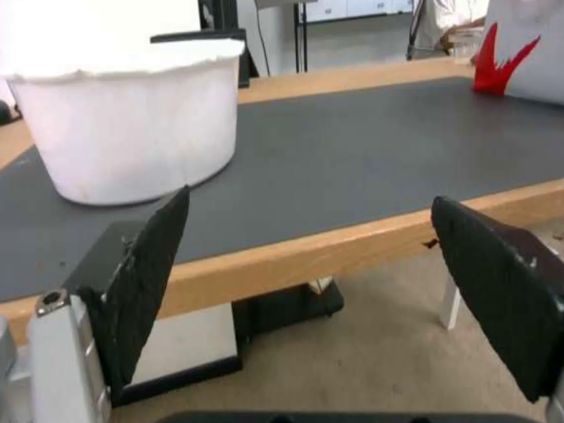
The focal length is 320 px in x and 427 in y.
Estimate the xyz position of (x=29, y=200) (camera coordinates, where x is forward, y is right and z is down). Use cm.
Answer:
(32.8, -26.3, -0.9)

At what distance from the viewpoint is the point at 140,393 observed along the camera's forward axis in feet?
3.526

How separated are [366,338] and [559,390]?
1210mm

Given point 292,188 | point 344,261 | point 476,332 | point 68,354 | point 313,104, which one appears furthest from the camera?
point 476,332

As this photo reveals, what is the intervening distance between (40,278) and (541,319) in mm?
286

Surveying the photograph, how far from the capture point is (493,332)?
0.304 ft

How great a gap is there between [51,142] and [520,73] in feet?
2.042

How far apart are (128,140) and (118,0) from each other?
606mm

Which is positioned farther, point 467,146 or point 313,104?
point 313,104

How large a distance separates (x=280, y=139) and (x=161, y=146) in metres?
0.183

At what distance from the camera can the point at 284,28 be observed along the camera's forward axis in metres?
2.925

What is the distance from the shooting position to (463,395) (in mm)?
1018

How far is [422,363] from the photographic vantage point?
1112 millimetres

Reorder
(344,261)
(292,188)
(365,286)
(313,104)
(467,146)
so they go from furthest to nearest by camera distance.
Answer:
(365,286) > (313,104) > (467,146) > (292,188) > (344,261)

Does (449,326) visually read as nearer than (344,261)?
No

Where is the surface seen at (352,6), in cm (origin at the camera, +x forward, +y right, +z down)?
(280.7, 63.7, -138.7)

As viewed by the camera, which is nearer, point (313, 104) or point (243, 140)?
point (243, 140)

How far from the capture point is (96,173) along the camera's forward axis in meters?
0.283

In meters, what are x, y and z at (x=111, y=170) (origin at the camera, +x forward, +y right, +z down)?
(0.281, -0.152, -0.028)

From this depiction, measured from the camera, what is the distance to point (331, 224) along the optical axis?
0.878 feet

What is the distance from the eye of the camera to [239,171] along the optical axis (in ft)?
1.169

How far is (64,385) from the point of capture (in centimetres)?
6.3

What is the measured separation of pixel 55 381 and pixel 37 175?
40.5 cm
